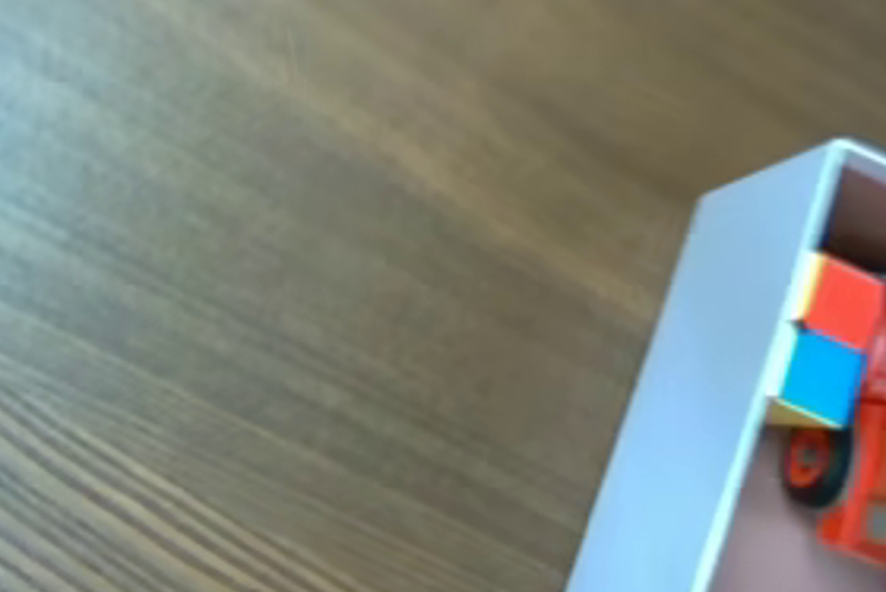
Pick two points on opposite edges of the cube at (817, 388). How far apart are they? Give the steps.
True span ≈ 2.8 cm
Endpoints: (807, 425), (832, 340)
Span in pixels = √((832 − 807)² + (425 − 340)²) = 89 px
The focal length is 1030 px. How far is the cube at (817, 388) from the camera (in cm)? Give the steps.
Distance from the camera = focal length × true span ÷ span in pixels = 1030 × 2.8 ÷ 89 = 32.4 cm
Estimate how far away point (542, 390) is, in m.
0.351
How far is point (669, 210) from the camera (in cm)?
37.1
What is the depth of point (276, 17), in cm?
34.9
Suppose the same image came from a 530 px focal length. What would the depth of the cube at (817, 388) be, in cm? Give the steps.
Distance from the camera = focal length × true span ÷ span in pixels = 530 × 2.8 ÷ 89 = 16.7 cm
